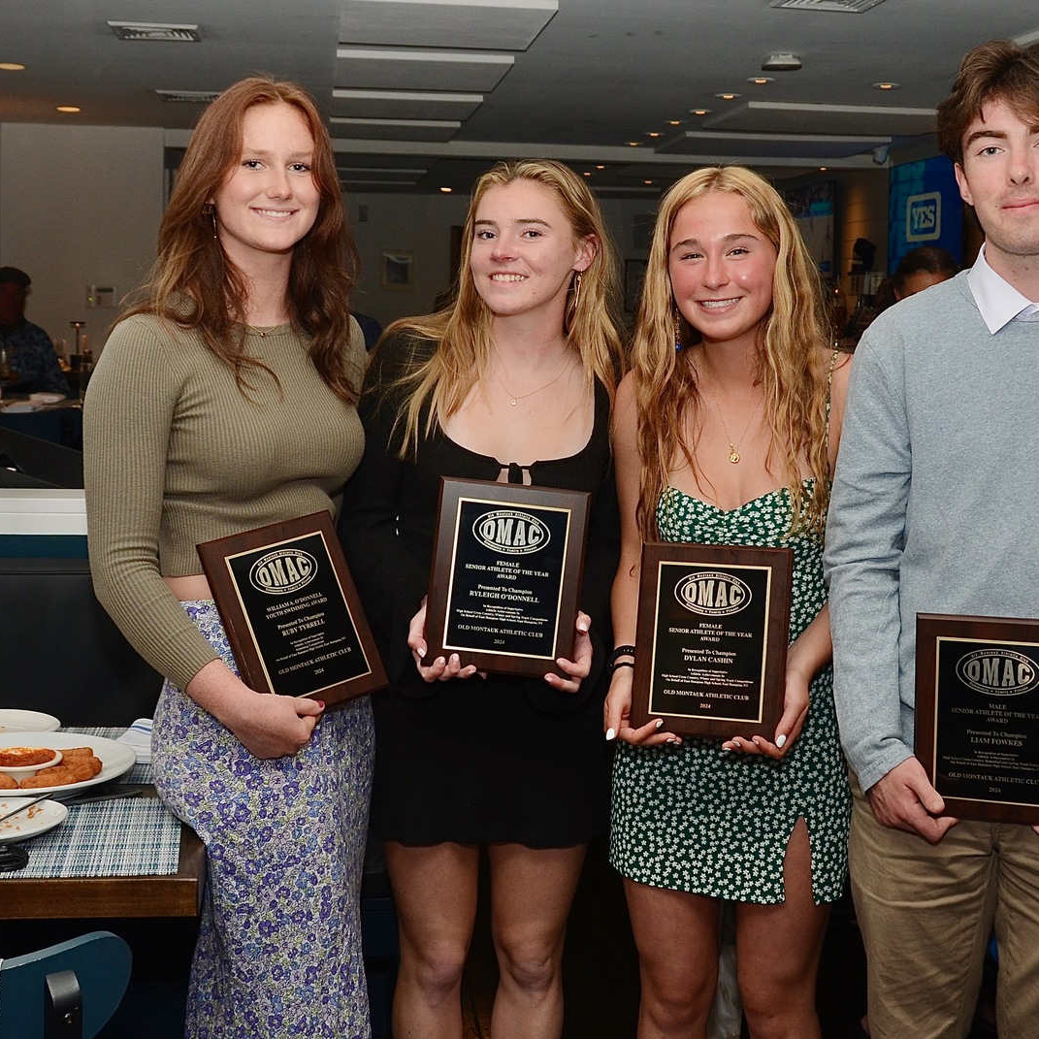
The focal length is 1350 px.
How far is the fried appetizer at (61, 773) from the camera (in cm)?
203.5
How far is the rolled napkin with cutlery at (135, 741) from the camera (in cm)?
243.8
